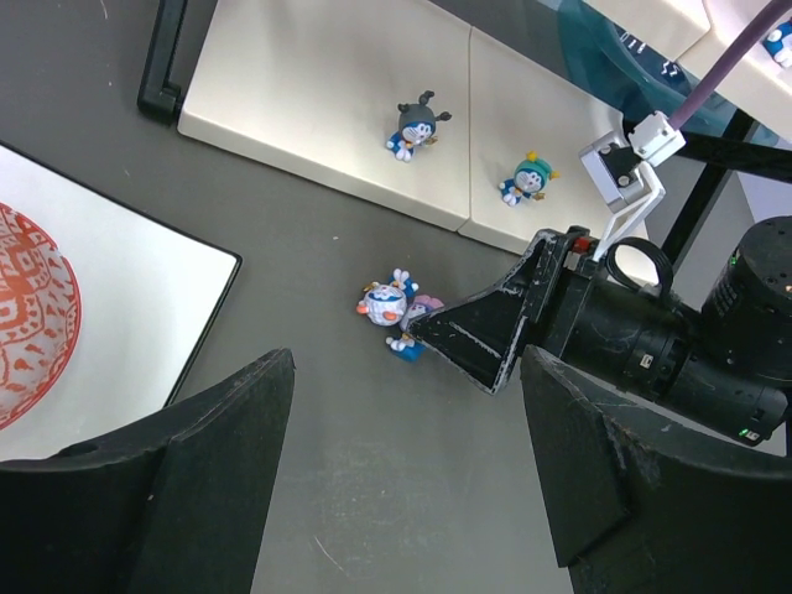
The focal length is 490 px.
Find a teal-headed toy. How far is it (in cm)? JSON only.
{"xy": [535, 172], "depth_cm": 40.7}
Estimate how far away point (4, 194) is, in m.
0.259
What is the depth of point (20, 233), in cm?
21.8
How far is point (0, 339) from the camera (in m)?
0.205
